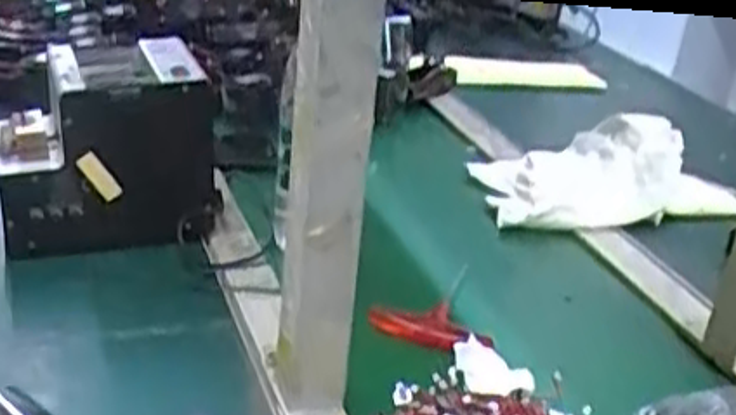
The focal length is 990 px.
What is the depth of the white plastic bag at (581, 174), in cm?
97.1
